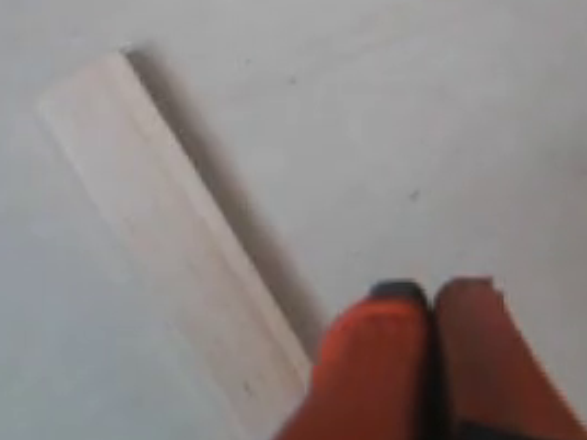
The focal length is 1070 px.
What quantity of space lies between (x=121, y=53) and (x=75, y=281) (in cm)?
4.2

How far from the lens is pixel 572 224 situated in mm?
214

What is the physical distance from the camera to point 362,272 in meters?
0.209

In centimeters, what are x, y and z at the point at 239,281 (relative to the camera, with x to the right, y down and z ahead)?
(-1.0, 1.1, 20.6)

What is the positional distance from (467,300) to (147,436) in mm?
108

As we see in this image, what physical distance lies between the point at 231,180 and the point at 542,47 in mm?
69

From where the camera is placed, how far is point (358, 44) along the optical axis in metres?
0.212

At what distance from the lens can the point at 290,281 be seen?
0.682 feet

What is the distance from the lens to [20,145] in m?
0.204

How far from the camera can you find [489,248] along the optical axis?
21.2 centimetres

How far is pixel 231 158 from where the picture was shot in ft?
0.683

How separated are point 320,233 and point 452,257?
0.026 metres

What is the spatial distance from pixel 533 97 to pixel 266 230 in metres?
0.060

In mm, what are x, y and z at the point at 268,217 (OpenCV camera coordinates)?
(-5, -1, 208)

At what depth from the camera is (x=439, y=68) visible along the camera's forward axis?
0.698 ft

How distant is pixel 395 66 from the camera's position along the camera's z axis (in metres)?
0.212

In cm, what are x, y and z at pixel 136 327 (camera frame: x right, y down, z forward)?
(-2.8, 1.9, 20.5)
